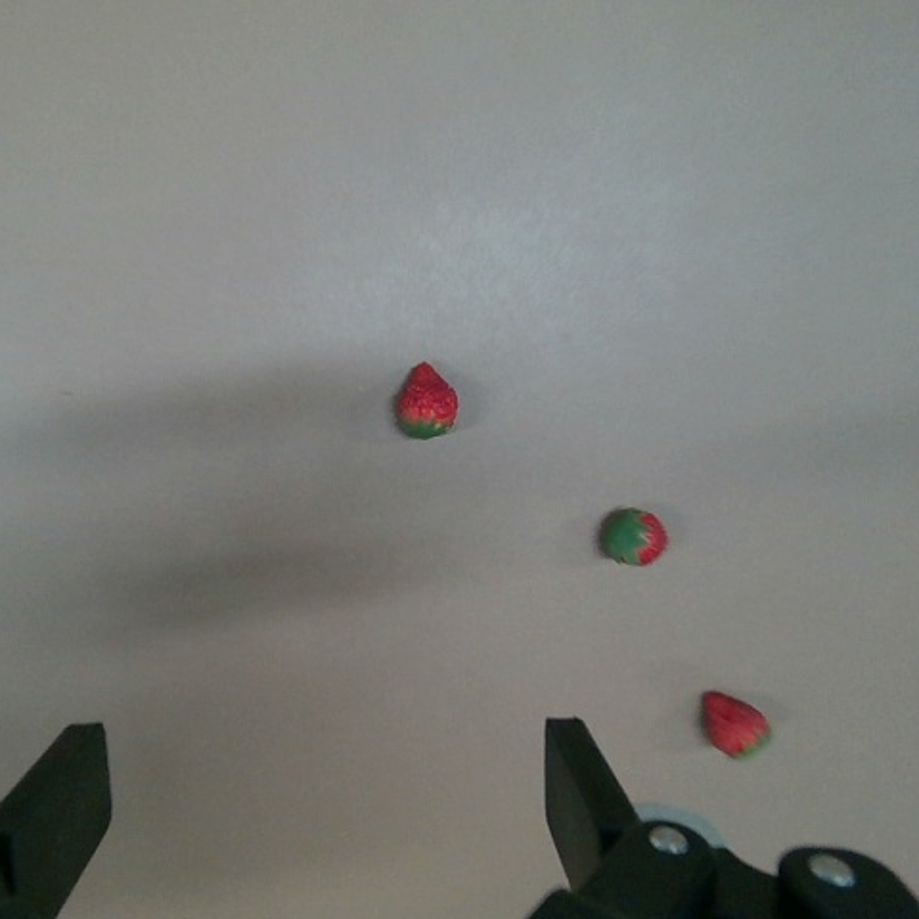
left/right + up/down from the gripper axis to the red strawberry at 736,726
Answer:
right: 21.8 cm and down: 12.0 cm
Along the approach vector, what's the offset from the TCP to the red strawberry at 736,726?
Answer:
24.1 cm
